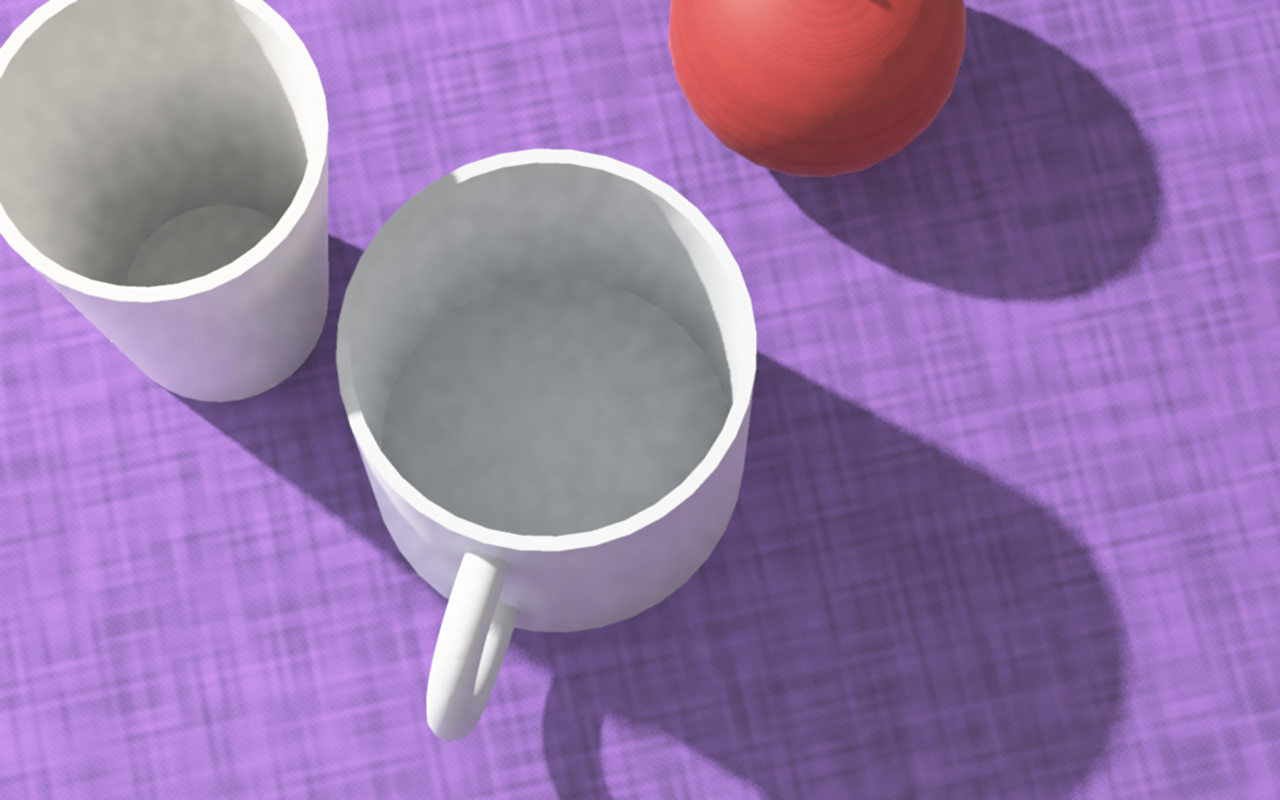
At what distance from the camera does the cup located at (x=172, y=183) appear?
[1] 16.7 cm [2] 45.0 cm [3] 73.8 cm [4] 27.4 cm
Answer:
[3] 73.8 cm
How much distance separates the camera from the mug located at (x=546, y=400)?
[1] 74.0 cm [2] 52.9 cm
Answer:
[1] 74.0 cm
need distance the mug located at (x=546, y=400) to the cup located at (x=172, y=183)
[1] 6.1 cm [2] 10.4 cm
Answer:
[2] 10.4 cm
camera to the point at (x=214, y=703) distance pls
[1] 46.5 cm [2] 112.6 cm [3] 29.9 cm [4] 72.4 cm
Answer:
[4] 72.4 cm
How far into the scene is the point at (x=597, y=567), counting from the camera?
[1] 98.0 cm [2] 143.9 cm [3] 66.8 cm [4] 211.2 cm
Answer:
[3] 66.8 cm
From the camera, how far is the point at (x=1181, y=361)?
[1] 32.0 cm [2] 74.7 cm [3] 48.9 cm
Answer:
[2] 74.7 cm
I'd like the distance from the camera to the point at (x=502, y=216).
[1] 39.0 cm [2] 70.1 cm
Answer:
[2] 70.1 cm
